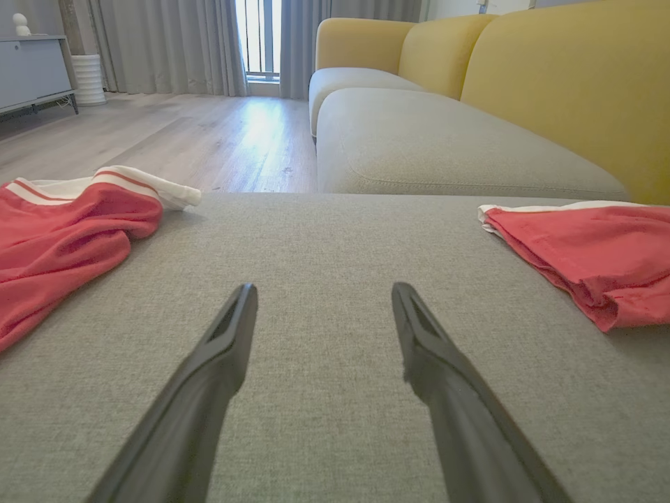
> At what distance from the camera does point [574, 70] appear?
Close to 34.3 inches.
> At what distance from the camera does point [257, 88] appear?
Close to 135.7 inches.
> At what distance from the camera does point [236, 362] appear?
Close to 3.1 inches.
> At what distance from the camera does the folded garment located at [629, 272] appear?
Close to 8.4 inches.
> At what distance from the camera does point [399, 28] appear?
Close to 96.8 inches.
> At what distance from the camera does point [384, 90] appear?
Close to 54.0 inches.
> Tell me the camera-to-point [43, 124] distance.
Close to 82.6 inches.
